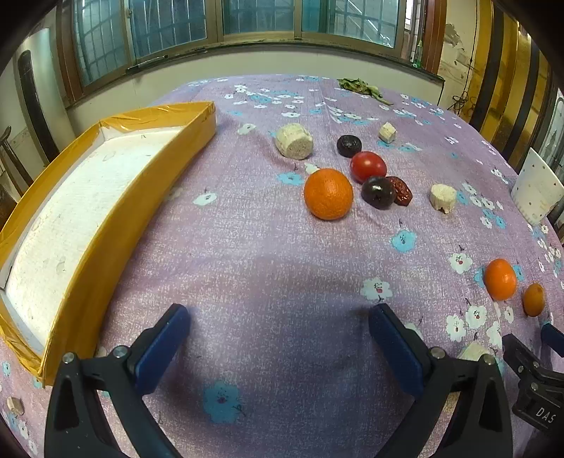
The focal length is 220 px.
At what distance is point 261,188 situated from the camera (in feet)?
0.557

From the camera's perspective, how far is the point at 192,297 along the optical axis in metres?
0.115

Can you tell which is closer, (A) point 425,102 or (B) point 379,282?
(B) point 379,282

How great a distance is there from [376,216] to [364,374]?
0.111 meters

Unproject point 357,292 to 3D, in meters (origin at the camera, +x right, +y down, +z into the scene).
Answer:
(0.046, 0.029, 0.117)

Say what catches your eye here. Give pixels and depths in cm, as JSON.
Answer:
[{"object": "red date", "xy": [400, 190], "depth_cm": 15.3}, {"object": "red tomato", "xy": [368, 166], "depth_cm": 15.8}, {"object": "orange", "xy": [328, 193], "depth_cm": 13.2}, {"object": "yellow tray", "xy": [116, 218], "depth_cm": 10.9}, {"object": "dark plum", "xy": [378, 192], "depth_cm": 14.8}]

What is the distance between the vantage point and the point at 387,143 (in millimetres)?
230

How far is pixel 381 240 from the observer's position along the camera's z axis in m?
0.140

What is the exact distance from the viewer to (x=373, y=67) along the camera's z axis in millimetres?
812

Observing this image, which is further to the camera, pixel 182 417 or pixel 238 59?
pixel 238 59

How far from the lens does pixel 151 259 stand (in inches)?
5.13

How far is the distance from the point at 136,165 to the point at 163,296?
177 mm

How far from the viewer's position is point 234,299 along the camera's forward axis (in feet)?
0.379

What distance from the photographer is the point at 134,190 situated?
12.2 centimetres

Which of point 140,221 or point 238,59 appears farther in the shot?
point 238,59

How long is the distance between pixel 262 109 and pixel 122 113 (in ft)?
0.740

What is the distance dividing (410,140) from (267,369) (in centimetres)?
33.1

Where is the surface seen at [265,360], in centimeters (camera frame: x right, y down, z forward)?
(-0.6, 5.9, 9.6)
